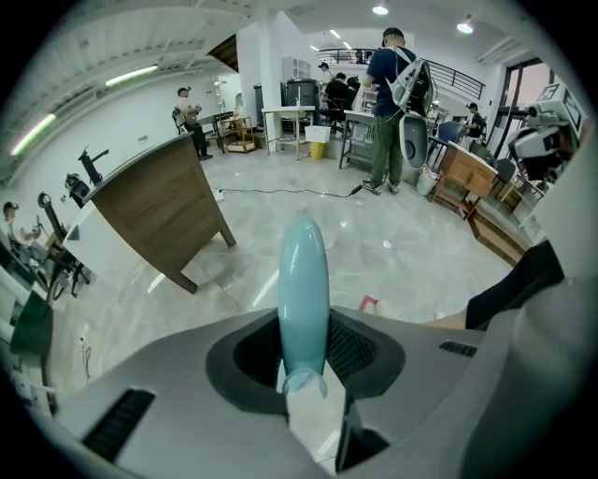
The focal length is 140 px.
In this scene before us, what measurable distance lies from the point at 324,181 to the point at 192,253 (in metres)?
1.476

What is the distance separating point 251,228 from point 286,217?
295 millimetres

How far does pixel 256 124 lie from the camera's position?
8.065 ft

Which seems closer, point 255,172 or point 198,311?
point 198,311

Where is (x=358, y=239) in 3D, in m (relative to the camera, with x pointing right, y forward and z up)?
(0.434, 1.002, -0.009)

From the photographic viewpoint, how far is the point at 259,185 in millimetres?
1520

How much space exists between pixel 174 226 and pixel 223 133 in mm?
3015

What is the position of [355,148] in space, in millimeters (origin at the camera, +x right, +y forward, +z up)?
(824, 1801, 1335)

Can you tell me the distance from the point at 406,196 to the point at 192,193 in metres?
2.015

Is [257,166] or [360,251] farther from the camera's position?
[257,166]

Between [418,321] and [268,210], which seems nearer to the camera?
[418,321]

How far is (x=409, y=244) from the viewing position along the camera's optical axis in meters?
0.968

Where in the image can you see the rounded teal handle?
(304, 280)

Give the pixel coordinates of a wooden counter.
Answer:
(164, 210)

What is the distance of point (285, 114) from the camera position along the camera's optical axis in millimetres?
1690

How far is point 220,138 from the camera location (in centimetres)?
237.9

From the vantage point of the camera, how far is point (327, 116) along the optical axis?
206.1 cm

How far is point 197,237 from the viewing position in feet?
2.155

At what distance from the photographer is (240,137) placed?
2495 mm
